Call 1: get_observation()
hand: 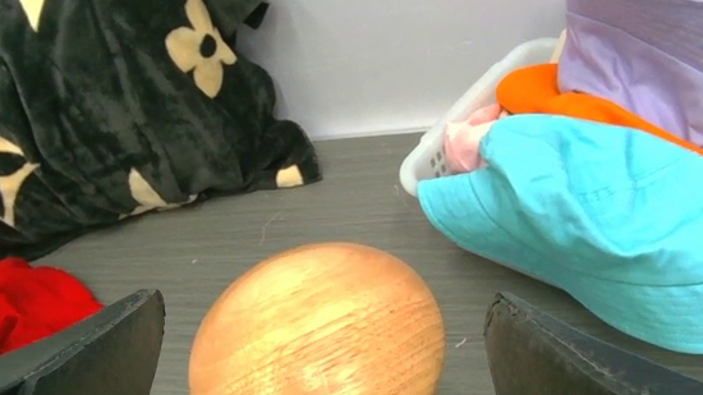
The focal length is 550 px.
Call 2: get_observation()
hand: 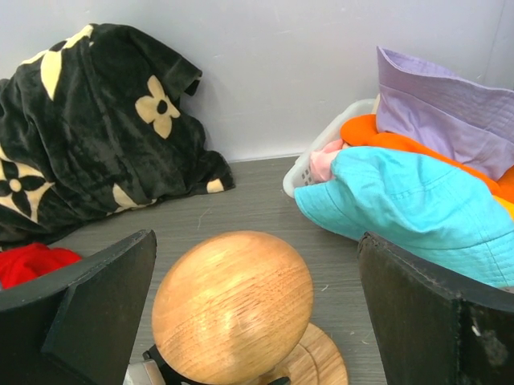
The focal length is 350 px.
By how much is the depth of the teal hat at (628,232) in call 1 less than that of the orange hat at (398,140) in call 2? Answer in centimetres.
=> 10.5 centimetres.
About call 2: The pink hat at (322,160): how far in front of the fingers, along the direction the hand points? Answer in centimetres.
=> 27.2 centimetres.
